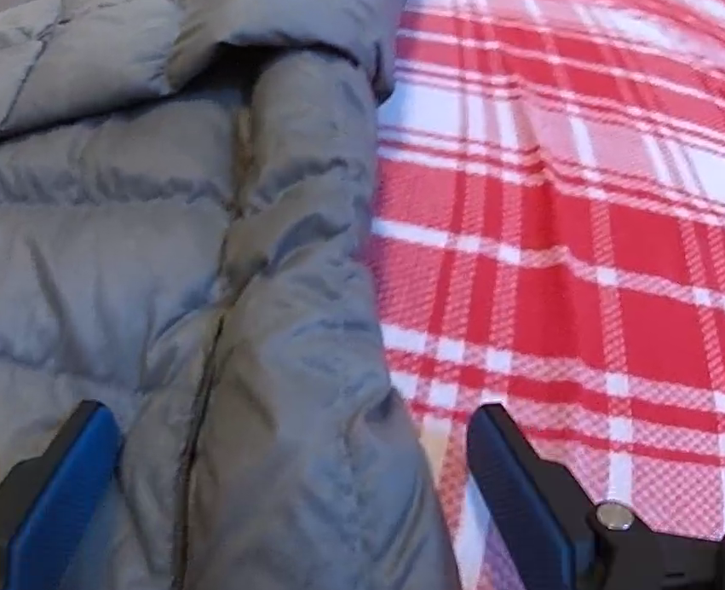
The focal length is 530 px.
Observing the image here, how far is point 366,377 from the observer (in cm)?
10.4

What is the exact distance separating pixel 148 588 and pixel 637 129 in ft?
0.799

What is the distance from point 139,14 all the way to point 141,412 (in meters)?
0.163

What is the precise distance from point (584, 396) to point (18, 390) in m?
0.144

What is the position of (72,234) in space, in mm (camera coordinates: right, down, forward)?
(-86, -18, 139)

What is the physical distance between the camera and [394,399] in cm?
10.4

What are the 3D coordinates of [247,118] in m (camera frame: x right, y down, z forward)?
(-0.036, -0.057, 0.161)

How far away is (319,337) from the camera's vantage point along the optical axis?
0.350 ft

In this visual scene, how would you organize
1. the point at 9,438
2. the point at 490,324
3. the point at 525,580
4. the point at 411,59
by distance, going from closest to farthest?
the point at 525,580 → the point at 9,438 → the point at 490,324 → the point at 411,59

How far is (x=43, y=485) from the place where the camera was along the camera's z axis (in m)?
0.072

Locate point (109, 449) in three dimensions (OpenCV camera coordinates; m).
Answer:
(-0.052, 0.033, 0.098)

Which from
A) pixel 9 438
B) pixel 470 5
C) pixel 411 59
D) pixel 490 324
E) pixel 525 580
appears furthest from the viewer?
pixel 470 5

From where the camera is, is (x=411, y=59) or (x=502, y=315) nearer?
(x=502, y=315)

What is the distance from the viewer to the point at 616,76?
23.9cm

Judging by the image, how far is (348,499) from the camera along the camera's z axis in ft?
0.288

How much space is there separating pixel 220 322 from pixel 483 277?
74 mm

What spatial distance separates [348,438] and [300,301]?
0.107 feet

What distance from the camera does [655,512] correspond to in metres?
0.105

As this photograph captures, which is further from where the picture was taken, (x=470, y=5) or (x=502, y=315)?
(x=470, y=5)

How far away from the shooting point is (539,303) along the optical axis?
0.143 metres

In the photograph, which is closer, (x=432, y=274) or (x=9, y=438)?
(x=9, y=438)

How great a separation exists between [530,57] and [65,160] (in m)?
0.222

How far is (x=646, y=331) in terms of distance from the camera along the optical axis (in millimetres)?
138
